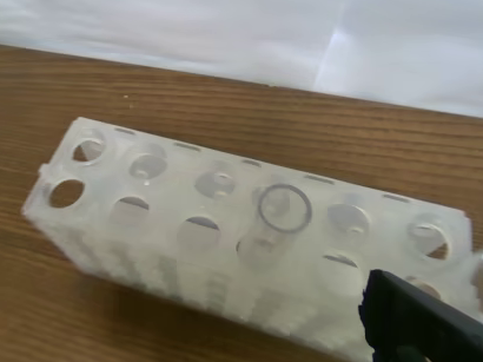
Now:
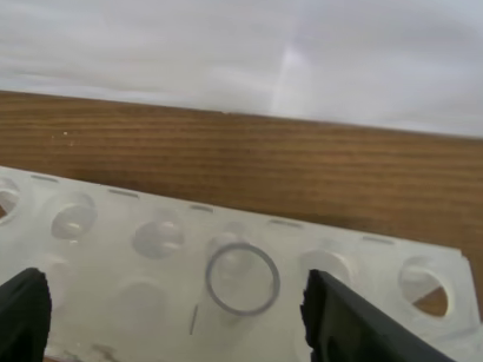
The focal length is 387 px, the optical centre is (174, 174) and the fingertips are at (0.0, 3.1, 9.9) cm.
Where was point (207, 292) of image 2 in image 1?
[258, 214]
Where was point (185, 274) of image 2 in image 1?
[235, 211]
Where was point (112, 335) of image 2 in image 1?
[178, 252]
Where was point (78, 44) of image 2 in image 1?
[143, 16]
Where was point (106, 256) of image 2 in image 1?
[173, 195]
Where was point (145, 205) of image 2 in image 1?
[205, 157]
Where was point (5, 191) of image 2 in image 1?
[91, 140]
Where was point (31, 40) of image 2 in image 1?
[101, 11]
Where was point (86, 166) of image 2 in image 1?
[144, 127]
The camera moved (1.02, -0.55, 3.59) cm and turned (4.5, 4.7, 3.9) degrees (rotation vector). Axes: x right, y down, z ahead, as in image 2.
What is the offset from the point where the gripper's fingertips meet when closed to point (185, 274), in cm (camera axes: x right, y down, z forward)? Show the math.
Match in image 1: (235, 211)
Lens distortion: small
Without the rotation = (235, 211) rotated by (-4.5, -4.7, -3.9) degrees = (207, 238)
Parallax in y = 238 - 274 = -36 px
Pixels from centre = 238 - 174 = 64 px
Depth = (focal length * move down - pixels from centre * move ahead) / parallax = (387 * (-0.55) - 64 * 3.59) / (-36) = (-212.85 - 229.76) / (-36) = -442.61 / (-36) = 12.3 cm
Right of the camera = (x - centre x) * depth / focal length = (185 - 174) * 12.3 / 387 = 0.3 cm
Down from the camera = (y - centre y) * depth / focal length = (274 - 174) * 12.3 / 387 = 3.2 cm
Offset = (right, down, depth) - fingertips = (0.3, 3.2, 12.3) - (0.0, 3.1, 9.9) = (0.3, 0.1, 2.4) cm
Between the fingers? no
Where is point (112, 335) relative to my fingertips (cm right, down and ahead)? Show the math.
Match in image 1: (178, 252)
Lens distortion: small
Without the rotation = (178, 252) rotated by (-4.5, -4.7, -3.9) degrees = (152, 285)
Parallax in y = 285 - 335 = -50 px
Pixels from centre = 285 - 174 = 111 px
Depth = (focal length * move down - pixels from centre * move ahead) / parallax = (387 * (-0.55) - 111 * 3.59) / (-50) = (-212.85 - 398.49) / (-50) = -611.34 / (-50) = 12.2 cm
Right of the camera = (x - centre x) * depth / focal length = (112 - 174) * 12.2 / 387 = -2.0 cm
Down from the camera = (y - centre y) * depth / focal length = (335 - 174) * 12.2 / 387 = 5.1 cm
Offset = (right, down, depth) - fingertips = (-2.0, 5.1, 12.2) - (0.0, 3.1, 9.9) = (-2.0, 2.0, 2.3) cm
Between the fingers? no
